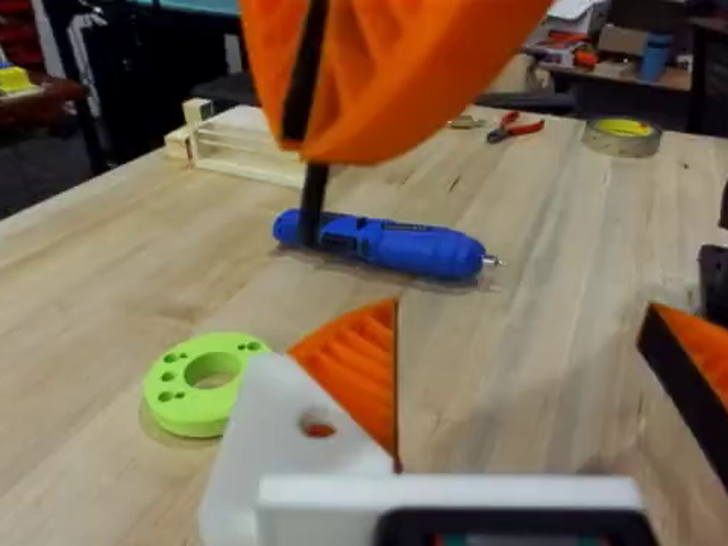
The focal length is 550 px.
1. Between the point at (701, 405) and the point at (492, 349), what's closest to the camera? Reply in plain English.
Looks like the point at (701, 405).
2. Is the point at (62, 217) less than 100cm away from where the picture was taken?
yep
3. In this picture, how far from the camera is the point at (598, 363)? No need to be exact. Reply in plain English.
41cm.
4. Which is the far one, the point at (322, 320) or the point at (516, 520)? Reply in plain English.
That would be the point at (322, 320).
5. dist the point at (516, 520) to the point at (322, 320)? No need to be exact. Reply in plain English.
Roughly 36cm.
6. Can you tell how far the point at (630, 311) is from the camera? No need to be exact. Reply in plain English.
Roughly 46cm from the viewpoint.
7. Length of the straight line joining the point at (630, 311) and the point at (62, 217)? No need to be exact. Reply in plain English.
Looks like 59cm.
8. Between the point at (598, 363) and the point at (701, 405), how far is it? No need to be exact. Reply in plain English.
roughly 26cm
